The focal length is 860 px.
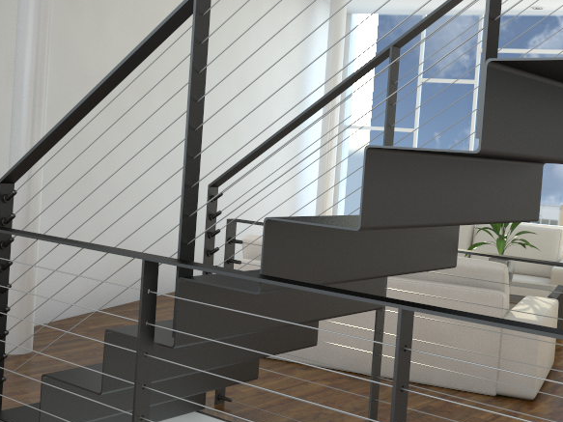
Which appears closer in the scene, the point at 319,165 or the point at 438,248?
the point at 438,248

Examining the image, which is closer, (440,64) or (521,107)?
(521,107)

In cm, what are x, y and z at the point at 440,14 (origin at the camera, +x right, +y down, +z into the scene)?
(48, -60, 258)

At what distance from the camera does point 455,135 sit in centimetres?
815

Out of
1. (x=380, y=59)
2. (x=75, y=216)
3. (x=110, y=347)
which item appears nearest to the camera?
(x=110, y=347)

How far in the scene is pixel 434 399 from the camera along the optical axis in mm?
3551

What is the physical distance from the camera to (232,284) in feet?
6.39

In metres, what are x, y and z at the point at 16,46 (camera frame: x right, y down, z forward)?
(-1.16, -0.72, 3.76)

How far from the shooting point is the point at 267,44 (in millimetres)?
6774

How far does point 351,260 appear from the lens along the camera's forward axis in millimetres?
2122

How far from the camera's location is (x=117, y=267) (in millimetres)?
5074

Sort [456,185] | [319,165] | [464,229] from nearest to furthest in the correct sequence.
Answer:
[456,185] < [464,229] < [319,165]

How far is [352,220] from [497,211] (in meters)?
0.49

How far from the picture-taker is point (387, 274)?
2.26m

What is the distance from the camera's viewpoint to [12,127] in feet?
12.4

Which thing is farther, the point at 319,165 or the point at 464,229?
the point at 319,165

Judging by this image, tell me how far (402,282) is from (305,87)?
4.09 metres

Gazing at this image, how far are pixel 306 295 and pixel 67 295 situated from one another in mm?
2564

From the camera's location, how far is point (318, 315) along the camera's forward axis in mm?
2460

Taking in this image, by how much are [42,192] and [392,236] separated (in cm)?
260

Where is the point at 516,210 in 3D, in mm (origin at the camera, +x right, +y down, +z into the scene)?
(627, -3, 2278)

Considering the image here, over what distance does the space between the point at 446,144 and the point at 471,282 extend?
4.61 meters

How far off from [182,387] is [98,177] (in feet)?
7.53
